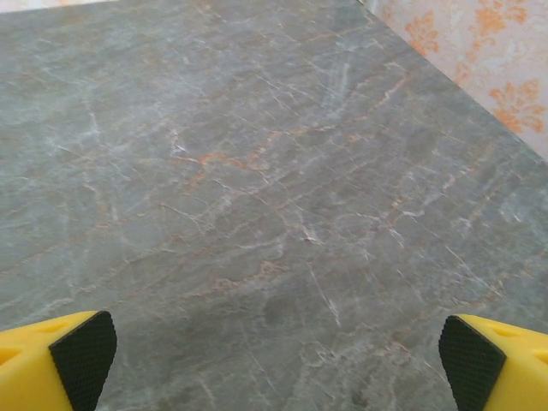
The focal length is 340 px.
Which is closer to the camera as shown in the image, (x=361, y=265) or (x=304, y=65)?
(x=361, y=265)

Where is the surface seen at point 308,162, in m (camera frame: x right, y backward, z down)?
(0.019, -0.209, -0.025)

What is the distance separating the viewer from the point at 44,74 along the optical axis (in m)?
0.262

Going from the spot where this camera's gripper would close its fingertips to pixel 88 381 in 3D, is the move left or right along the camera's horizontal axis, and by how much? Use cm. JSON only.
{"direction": "left", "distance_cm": 4.8}

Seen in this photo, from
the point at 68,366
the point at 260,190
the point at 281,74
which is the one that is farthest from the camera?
the point at 281,74

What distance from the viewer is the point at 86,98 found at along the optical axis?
0.244 metres

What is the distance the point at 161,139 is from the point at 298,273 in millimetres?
128

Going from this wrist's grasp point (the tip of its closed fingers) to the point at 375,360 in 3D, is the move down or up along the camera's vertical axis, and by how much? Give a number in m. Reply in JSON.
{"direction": "down", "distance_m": 0.031}

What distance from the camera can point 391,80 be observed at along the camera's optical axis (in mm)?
268

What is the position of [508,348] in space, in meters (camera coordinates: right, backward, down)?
(0.049, -0.070, 0.031)

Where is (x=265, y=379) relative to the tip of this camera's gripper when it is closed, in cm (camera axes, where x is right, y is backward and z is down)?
(-0.5, -4.1, 3.6)

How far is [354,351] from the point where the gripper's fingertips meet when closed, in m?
0.065

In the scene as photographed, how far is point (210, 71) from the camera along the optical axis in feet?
0.884

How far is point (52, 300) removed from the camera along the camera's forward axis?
15.2cm

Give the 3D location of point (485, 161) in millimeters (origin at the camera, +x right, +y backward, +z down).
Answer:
(135, -214, -27)

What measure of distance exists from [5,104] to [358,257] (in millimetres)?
263

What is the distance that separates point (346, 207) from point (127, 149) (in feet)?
0.464

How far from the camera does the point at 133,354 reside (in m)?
0.139

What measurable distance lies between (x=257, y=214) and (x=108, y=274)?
0.260 ft

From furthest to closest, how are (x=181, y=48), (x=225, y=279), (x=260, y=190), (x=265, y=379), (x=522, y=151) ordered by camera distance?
(x=181, y=48) > (x=522, y=151) > (x=260, y=190) > (x=225, y=279) > (x=265, y=379)

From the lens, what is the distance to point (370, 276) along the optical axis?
16.3 cm

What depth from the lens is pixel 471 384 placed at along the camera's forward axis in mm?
80

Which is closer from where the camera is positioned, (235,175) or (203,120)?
(235,175)

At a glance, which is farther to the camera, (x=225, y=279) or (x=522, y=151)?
(x=522, y=151)

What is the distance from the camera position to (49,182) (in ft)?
0.637

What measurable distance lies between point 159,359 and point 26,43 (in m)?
0.306

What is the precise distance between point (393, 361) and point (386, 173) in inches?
4.29
